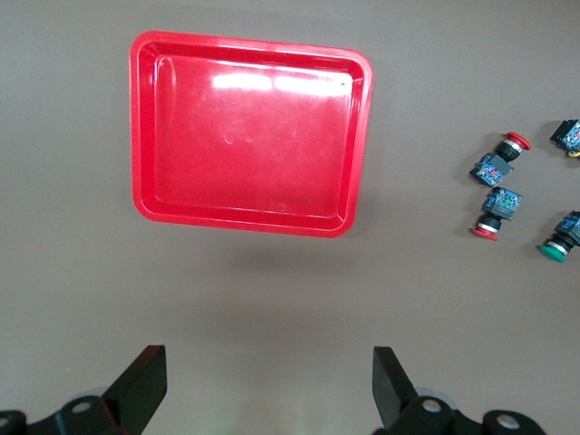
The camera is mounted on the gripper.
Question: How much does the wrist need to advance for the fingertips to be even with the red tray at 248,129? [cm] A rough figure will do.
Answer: 37 centimetres

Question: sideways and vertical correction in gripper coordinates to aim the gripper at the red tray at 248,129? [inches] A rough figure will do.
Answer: left 2 inches; up 7 inches

